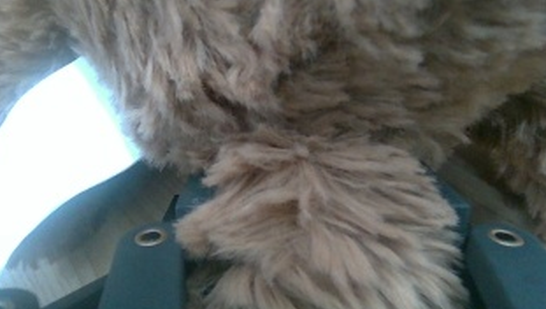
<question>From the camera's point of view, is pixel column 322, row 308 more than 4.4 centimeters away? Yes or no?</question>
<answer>yes</answer>
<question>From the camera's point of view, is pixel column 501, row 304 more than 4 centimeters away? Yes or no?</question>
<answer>yes</answer>
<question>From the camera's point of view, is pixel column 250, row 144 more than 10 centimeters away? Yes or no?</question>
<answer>no</answer>
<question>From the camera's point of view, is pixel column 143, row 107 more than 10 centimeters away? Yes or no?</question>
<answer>no</answer>
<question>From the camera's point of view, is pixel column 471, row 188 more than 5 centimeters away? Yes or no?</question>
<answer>yes</answer>
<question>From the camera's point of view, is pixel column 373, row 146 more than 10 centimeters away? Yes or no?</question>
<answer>no</answer>
